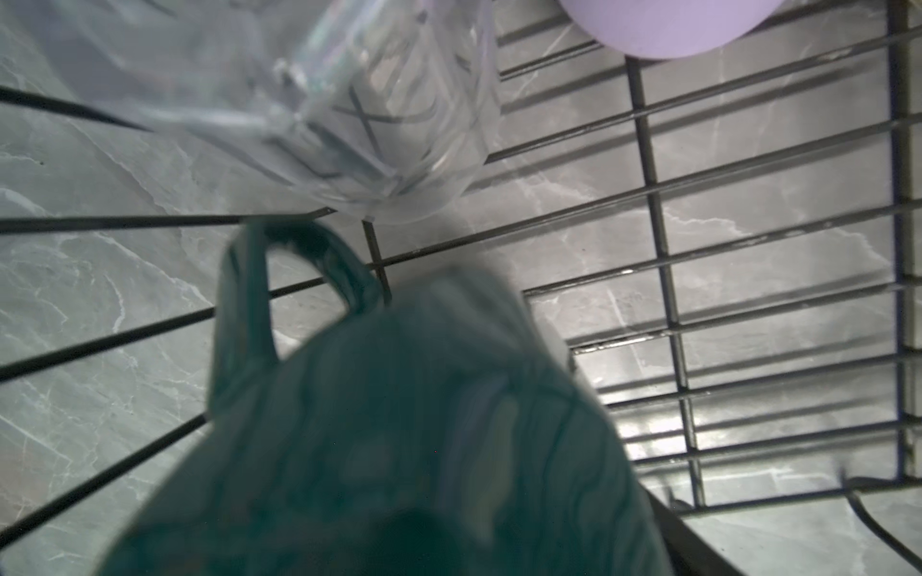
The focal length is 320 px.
Query: I'm trying to aim at the lilac tumbler — tell me the sideways and up/down shift.
(A) 2.5 inches to the right; 4.4 inches down (B) 2.5 inches to the left; 4.4 inches up (C) 2.5 inches to the left; 4.4 inches down (D) 2.5 inches to the right; 4.4 inches up
Result: D
Query: Determine the axial distance between the fingertips and the lilac tumbler.
(A) 0.7 inches (B) 4.4 inches (C) 2.4 inches (D) 1.3 inches
Result: C
